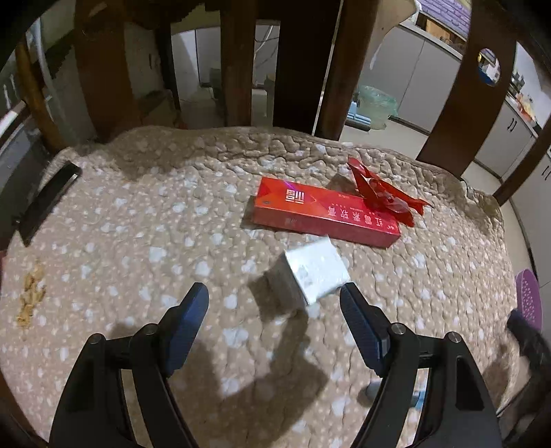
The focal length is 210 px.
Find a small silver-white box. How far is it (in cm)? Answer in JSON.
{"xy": [315, 272], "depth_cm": 12.5}
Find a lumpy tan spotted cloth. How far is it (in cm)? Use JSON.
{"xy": [137, 220], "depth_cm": 19.1}
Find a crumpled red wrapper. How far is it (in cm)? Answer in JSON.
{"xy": [382, 196], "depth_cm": 17.8}
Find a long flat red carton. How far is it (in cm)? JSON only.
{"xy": [323, 215], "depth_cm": 17.4}
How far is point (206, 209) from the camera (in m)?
0.202
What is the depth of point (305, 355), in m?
0.136
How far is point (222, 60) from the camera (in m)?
0.145
